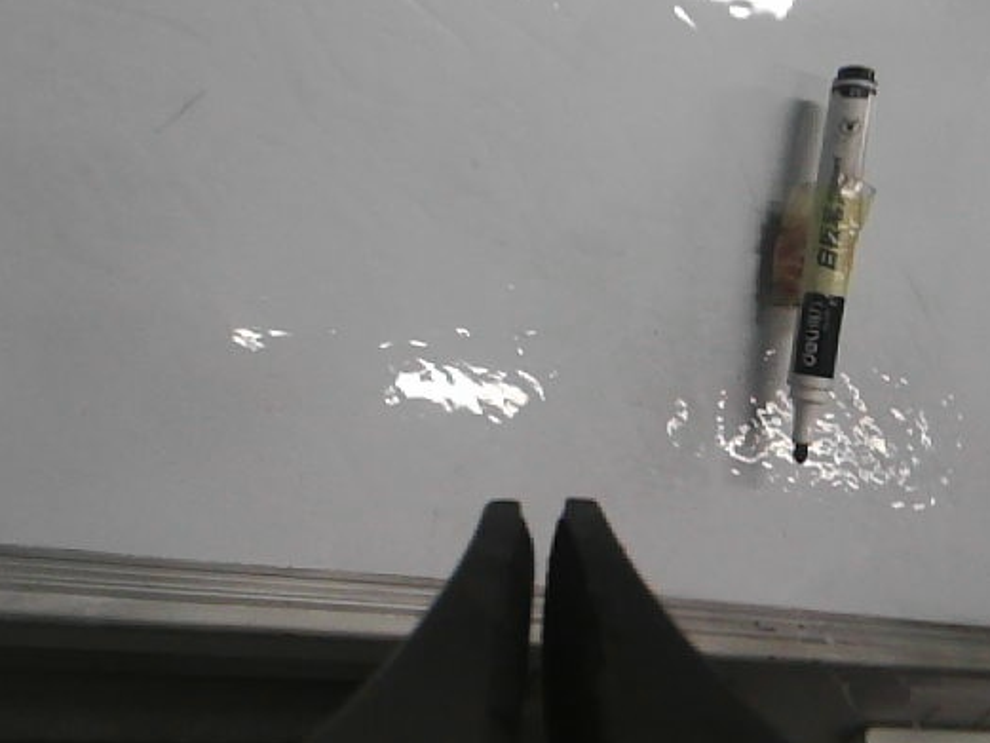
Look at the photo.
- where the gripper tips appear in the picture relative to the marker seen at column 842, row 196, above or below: below
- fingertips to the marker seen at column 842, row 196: 232 mm
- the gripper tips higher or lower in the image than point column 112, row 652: higher
